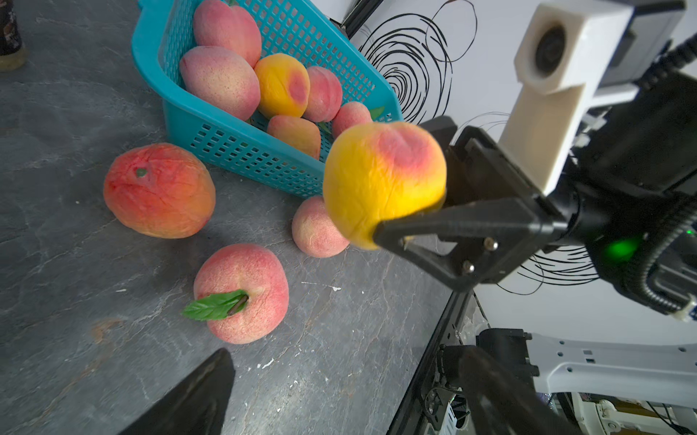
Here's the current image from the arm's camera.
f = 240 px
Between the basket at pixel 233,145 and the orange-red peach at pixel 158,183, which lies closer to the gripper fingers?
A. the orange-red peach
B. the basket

A.

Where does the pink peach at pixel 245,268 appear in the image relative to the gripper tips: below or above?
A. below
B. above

B.

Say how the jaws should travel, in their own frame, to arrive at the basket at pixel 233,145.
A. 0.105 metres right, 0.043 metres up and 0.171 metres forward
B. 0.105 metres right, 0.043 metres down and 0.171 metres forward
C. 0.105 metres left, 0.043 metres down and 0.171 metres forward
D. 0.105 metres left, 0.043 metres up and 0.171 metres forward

D.

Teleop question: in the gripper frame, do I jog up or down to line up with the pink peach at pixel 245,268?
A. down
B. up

A.

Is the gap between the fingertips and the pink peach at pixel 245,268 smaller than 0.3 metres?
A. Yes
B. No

A.

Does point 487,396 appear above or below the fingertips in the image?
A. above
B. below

B.

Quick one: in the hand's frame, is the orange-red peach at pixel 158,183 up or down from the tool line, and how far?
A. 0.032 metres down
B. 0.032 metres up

B.

